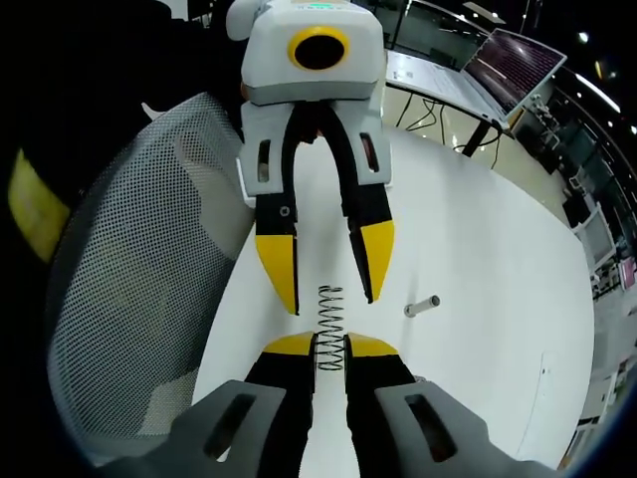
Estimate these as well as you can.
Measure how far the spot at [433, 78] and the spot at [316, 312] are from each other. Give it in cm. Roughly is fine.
Best guess: 50 centimeters.
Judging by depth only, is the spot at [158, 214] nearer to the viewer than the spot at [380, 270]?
Nope.
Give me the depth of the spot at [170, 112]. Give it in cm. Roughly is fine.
Roughly 14 centimeters from the viewpoint.
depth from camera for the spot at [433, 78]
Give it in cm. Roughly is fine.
Roughly 31 centimeters from the viewpoint.
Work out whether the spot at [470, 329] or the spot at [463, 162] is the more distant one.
The spot at [463, 162].
